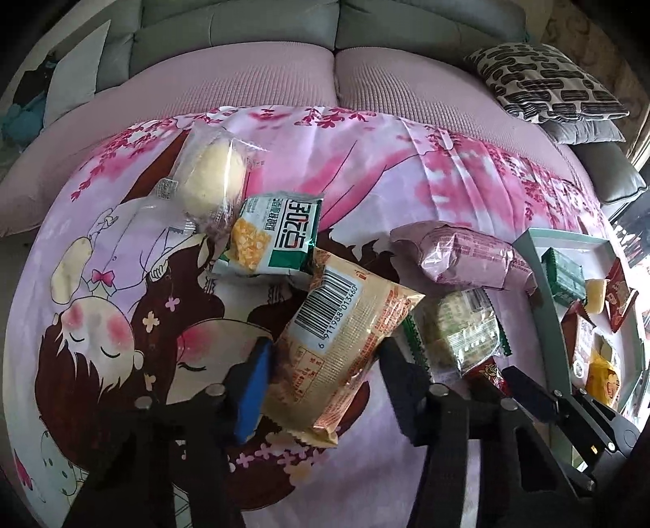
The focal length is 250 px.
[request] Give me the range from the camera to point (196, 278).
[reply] 15.2cm or so.
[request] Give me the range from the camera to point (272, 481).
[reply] 10.7cm or so.
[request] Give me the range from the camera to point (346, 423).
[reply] 12.6cm or so.
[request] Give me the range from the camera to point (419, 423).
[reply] 6.8cm or so.
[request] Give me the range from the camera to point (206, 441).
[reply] 5.3cm or so.
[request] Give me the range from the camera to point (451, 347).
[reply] 13.0cm or so.
